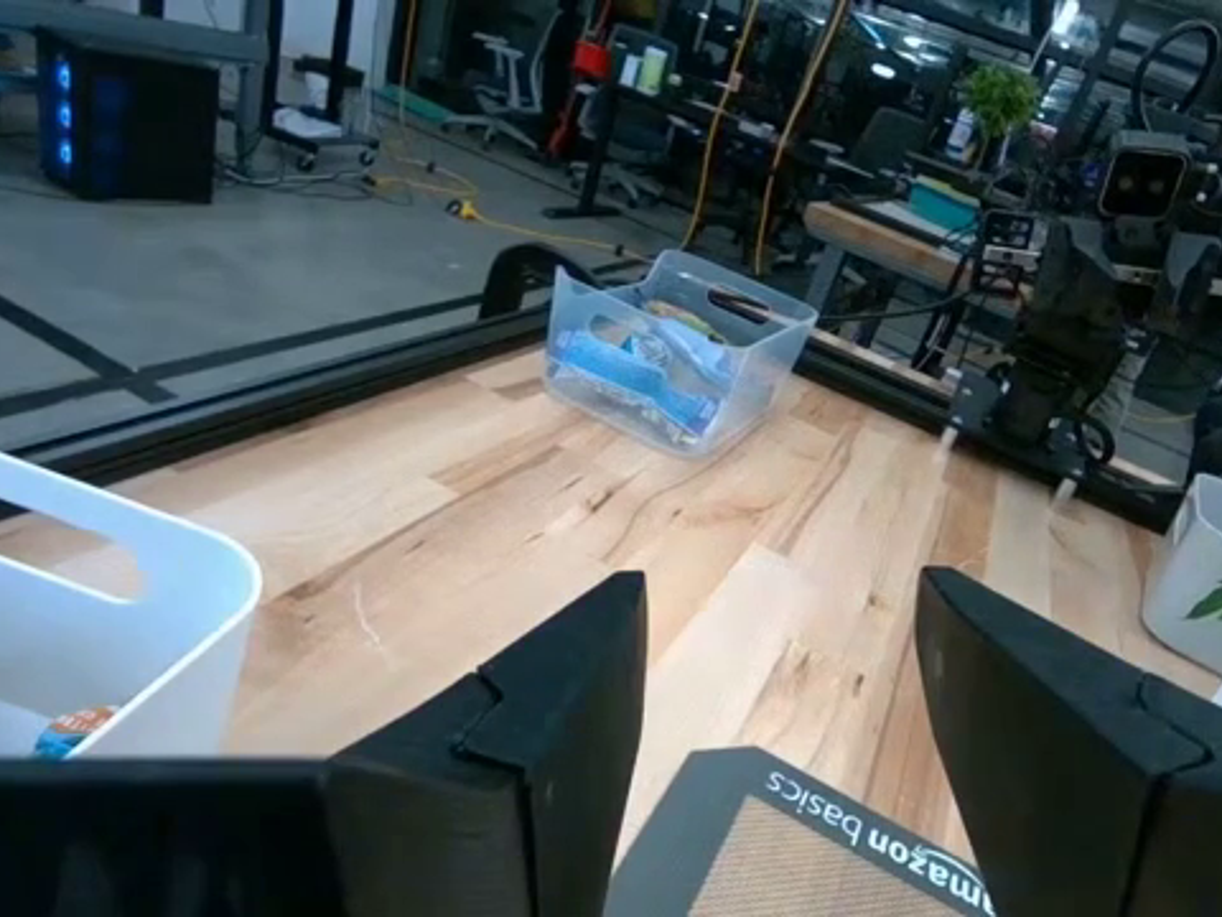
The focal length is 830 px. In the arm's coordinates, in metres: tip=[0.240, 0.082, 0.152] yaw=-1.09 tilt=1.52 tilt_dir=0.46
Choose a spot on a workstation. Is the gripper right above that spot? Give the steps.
Workstation: pixel (675, 543)
Where the gripper would land: below the picture
Gap right in the picture ≈ 0.017 m
Gap up in the picture ≈ 0.303 m
Picture right, in the arm's axes = (cos(yaw), sin(yaw)) = (cos(-1.09), sin(-1.09)) = (0.462, -0.887)
Picture up, in the arm's axes = (-sin(yaw), cos(yaw)) = (0.887, 0.462)
Move = gap right × picture right + gap up × picture up = 0.017 × (0.462, -0.887) + 0.303 × (0.887, 0.462) = (0.277, 0.125) m
Target = tip + move = (0.240, 0.082) + (0.277, 0.125) = (0.517, 0.207) m
Distance to move = √(0.277² + 0.125²) = 0.304 m
Lined up (within 0.02 m)? 0.304 ≥ 0.02, so no
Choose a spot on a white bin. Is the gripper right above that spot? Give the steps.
White bin: pixel (49, 648)
Where the gripper would land: below the picture
Gap right in the picture ≈ -0.165 m
Gap up in the picture ≈ 0.099 m
Picture right, in the arm's axes = (cos(yaw), sin(yaw)) = (cos(-1.09), sin(-1.09)) = (0.462, -0.887)
Picture up, in the arm's axes = (-sin(yaw), cos(yaw)) = (0.887, 0.462)
Move = gap right × picture right + gap up × picture up = -0.165 × (0.462, -0.887) + 0.099 × (0.887, 0.462) = (0.012, 0.192) m
Target = tip + move = (0.240, 0.082) + (0.012, 0.192) = (0.252, 0.274) m
Distance to move = √(0.012² + 0.192²) = 0.192 m
Lined up (within 0.02 m)? 0.192 ≥ 0.02, so no
